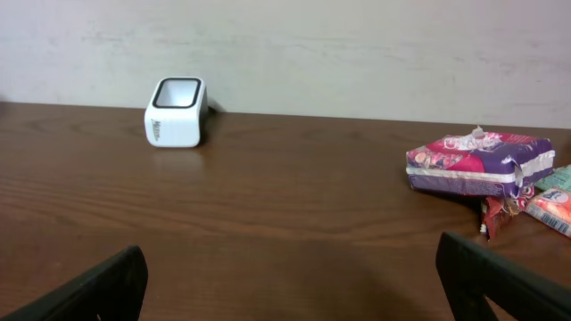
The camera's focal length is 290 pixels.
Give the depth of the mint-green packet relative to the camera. 36.2cm
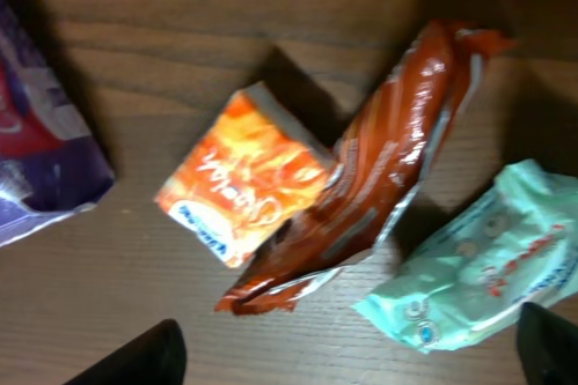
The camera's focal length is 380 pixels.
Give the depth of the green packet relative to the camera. 14.1cm
